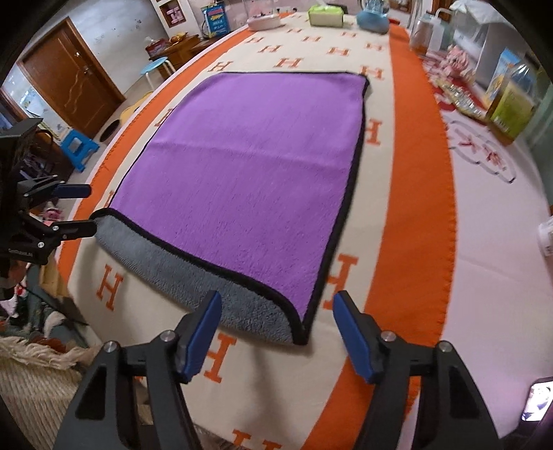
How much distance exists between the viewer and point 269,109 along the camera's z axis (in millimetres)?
231

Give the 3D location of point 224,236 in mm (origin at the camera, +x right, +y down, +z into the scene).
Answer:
(-47, -2, 182)

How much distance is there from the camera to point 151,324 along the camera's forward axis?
0.552 ft

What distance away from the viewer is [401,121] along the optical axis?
0.673ft

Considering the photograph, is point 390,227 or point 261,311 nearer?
point 261,311

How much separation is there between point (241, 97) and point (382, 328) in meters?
0.321

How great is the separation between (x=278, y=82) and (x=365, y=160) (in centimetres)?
18.6

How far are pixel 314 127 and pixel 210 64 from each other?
1.162 feet

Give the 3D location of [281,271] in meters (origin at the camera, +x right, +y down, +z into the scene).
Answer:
(0.003, 0.026, 0.164)

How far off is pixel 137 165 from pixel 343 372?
1.119ft

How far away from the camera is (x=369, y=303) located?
0.488 feet

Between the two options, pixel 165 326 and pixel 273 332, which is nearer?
pixel 273 332

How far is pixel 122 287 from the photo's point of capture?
18.6cm

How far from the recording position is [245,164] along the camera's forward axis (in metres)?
0.205

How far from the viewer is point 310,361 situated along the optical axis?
0.141 m

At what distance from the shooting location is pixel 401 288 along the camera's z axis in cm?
14.8

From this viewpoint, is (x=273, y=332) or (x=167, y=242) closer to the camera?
(x=273, y=332)

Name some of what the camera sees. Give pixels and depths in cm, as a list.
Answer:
- grey strip (194, 277): 16.1 cm
